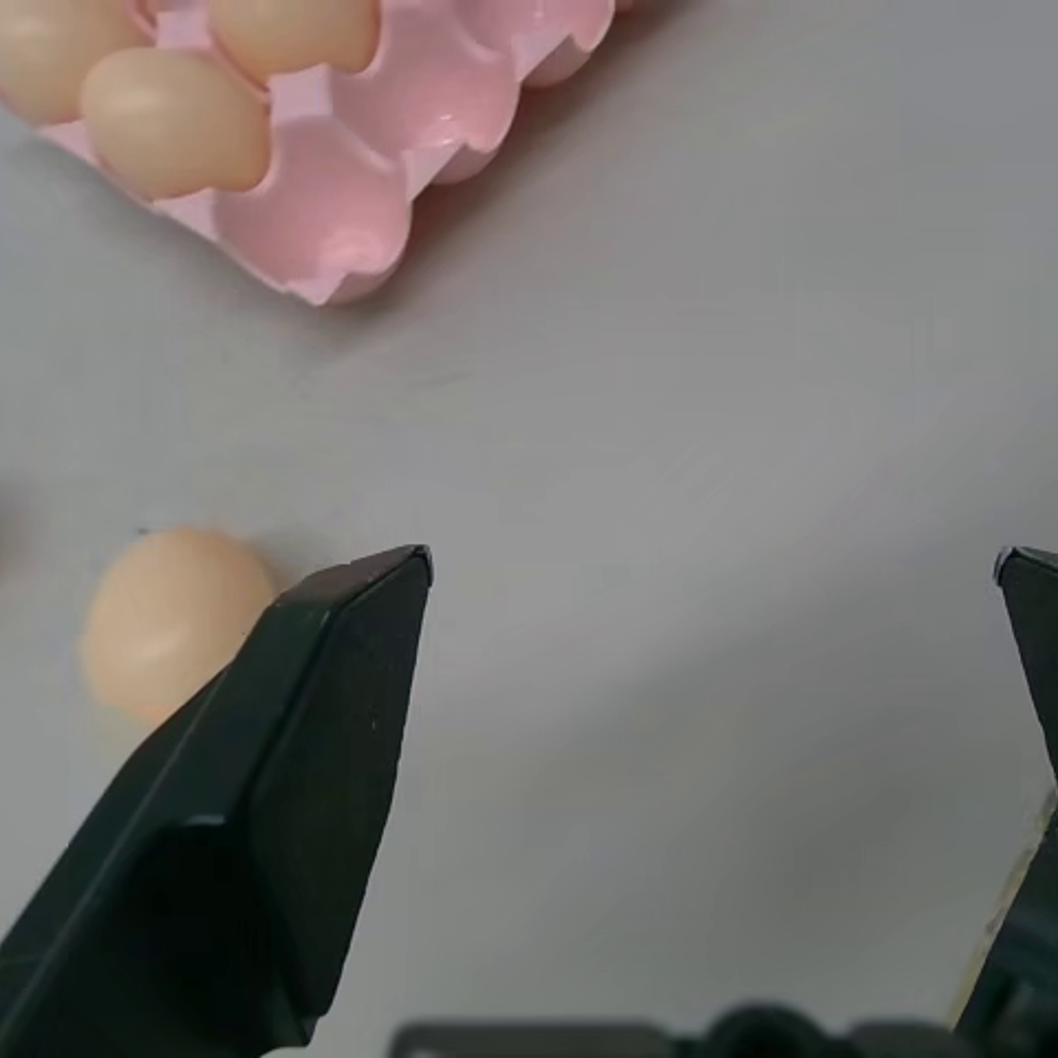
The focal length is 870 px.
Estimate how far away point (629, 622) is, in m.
0.187
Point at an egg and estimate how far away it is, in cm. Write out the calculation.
Location: (175, 607)
Edge pixels: (108, 705), (224, 535)
Size in the image = sqrt((224 - 108)^2 + (705 - 535)^2) = 206 px
Actual size ≈ 4.0 cm
Distance from the camera = focal length * actual size / size in the image = 870 * 4.0 / 206 = 16.9 cm
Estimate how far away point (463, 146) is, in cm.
21.6
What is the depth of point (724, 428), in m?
0.207
